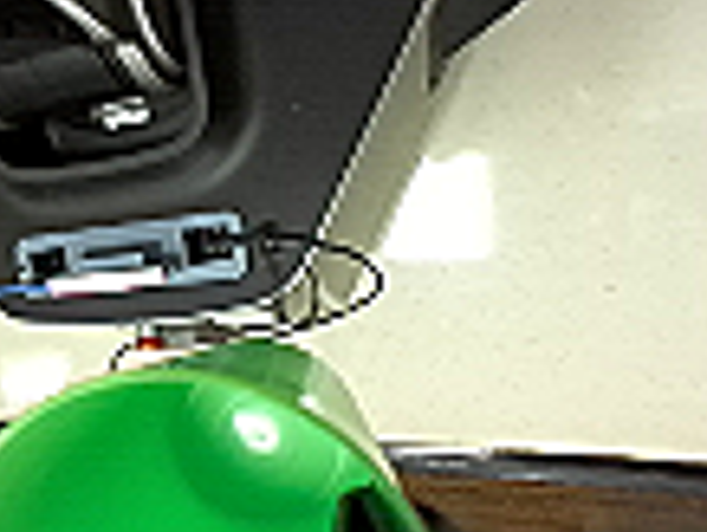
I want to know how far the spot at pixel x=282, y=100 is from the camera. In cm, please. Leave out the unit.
41.5
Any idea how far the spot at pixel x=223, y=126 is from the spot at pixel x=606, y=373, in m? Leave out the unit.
0.565
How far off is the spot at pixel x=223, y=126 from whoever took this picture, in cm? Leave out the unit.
42.4
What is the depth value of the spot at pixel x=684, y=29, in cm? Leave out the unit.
65.9
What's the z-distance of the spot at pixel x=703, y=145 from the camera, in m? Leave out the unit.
0.680
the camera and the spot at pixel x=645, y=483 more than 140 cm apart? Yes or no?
No
